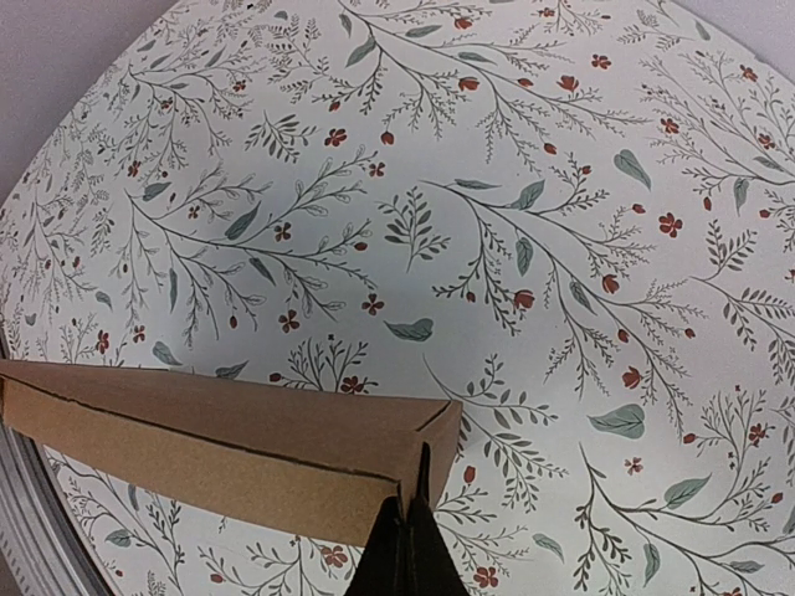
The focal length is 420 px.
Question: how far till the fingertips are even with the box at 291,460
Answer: 0.006 m

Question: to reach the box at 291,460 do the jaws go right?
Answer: No

